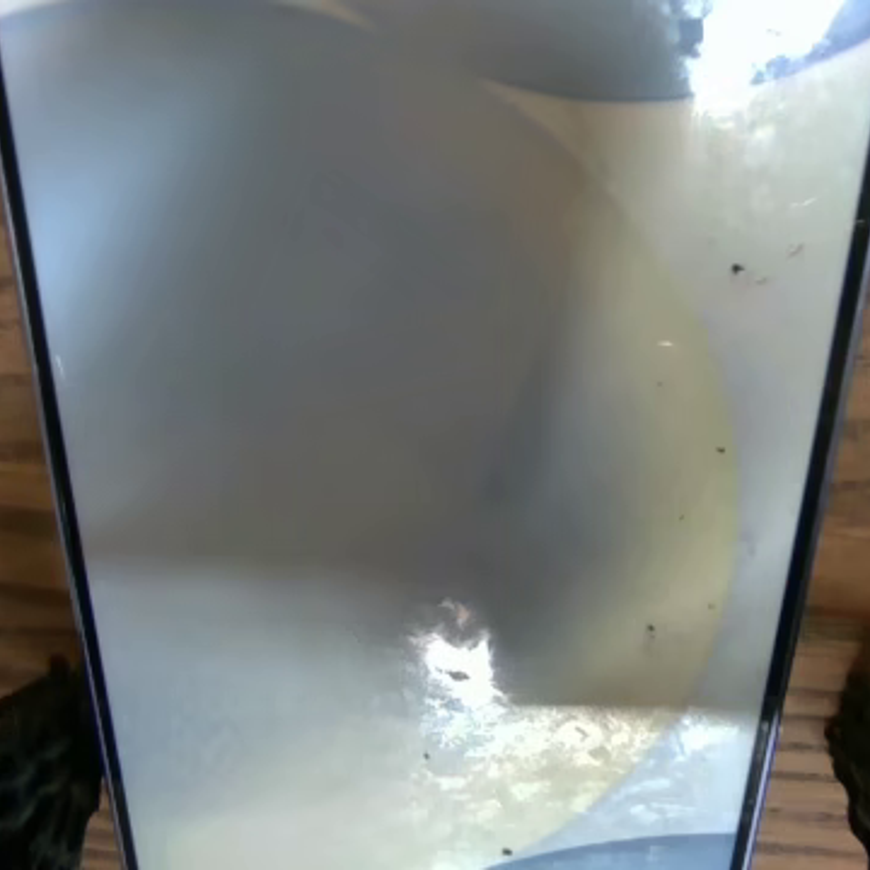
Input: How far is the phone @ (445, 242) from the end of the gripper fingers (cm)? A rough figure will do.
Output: 6 cm
